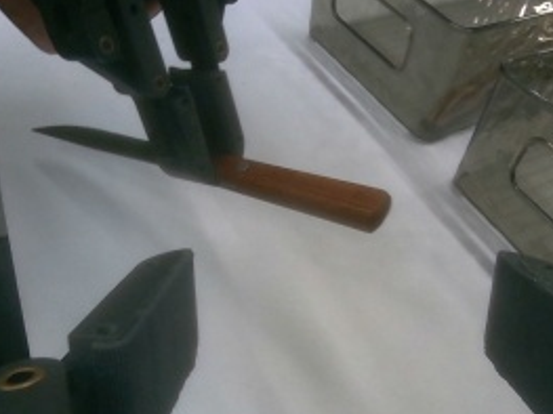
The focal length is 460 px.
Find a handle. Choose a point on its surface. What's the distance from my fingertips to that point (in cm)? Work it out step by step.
Where the fingertips would meet: pixel (336, 275), depth ≈ 11.2 cm
Handle: pixel (345, 202), depth ≈ 16.4 cm
Ahead = object depth − fingertip depth = 16.4 − 11.2 = 5.2 cm
Right of the fingertips ≈ 0.8 cm
Down from the fingertips ≈ -2.3 cm
Straight-line distance = √(ahead² + right² + down²) = √(5.2² + 0.8² + (-2.3)²) = 5.7 cm
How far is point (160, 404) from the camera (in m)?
0.076
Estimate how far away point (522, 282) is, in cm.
8.7
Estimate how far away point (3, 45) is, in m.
0.321
